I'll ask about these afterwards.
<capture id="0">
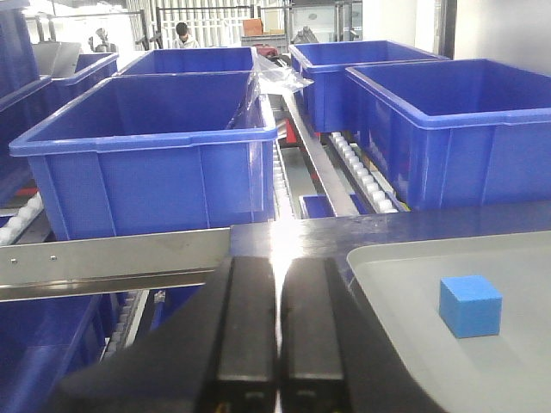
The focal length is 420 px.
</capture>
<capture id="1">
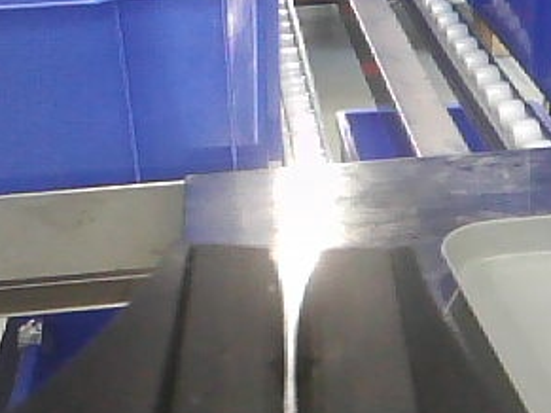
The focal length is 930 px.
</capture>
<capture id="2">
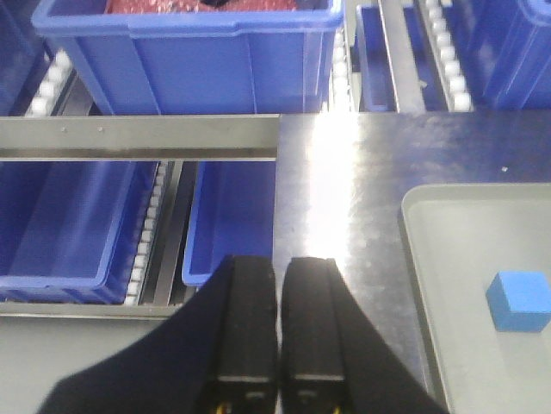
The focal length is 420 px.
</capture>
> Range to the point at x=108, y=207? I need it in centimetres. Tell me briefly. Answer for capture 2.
Somewhere near 120.3 cm.
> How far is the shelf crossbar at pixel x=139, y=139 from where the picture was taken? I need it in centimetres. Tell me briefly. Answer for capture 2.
Around 65.1 cm.
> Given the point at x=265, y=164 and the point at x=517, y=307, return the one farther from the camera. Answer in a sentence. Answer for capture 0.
The point at x=265, y=164 is more distant.
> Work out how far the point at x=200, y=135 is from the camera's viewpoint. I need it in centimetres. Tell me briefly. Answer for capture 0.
About 57.6 cm.
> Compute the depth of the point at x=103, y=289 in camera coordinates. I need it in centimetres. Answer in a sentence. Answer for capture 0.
It's 67.7 cm away.
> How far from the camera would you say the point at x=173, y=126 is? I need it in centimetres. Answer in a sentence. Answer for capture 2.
It's 62.2 cm away.
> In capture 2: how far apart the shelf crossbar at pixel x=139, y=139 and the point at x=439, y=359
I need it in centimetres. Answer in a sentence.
I get 50.0 cm.
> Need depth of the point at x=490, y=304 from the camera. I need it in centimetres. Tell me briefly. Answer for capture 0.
Maybe 28.9 cm.
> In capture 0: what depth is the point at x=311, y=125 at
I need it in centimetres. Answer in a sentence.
It's 109.4 cm away.
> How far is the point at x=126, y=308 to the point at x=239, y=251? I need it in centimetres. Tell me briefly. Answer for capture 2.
About 31.0 cm, straight-line.
